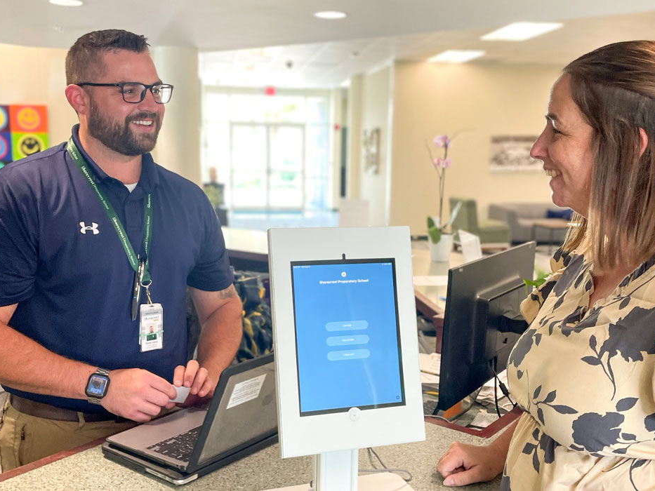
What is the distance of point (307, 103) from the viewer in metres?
15.8

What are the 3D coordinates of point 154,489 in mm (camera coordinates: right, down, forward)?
(-327, 461, 1122)

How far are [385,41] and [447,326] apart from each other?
7778 millimetres

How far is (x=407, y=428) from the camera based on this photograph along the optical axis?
0.92 meters

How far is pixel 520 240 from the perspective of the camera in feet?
34.2

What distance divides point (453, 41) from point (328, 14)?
16.5 ft

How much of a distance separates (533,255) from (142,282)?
1079mm

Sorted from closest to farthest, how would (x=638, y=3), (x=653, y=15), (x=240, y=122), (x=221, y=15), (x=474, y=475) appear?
(x=474, y=475)
(x=221, y=15)
(x=638, y=3)
(x=653, y=15)
(x=240, y=122)

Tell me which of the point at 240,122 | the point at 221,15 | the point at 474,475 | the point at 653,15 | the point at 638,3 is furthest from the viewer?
the point at 240,122

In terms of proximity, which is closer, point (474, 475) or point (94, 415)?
point (474, 475)

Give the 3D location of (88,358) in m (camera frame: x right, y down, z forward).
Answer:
(-0.55, 0.26, 1.38)

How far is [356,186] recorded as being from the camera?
13.2 m

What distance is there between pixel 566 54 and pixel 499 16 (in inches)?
238

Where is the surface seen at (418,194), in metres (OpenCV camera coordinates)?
(1.64, -0.92, 10.69)

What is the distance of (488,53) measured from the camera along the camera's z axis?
9.26 meters

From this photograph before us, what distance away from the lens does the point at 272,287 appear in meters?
0.85

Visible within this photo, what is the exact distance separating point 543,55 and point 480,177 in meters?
2.32

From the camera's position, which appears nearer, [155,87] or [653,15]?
[155,87]

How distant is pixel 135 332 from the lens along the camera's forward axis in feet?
4.60

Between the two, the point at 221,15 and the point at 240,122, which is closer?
the point at 221,15

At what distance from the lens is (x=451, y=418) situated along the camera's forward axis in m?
1.72

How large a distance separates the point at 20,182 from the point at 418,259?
10.1 feet

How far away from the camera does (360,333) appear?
0.91 meters
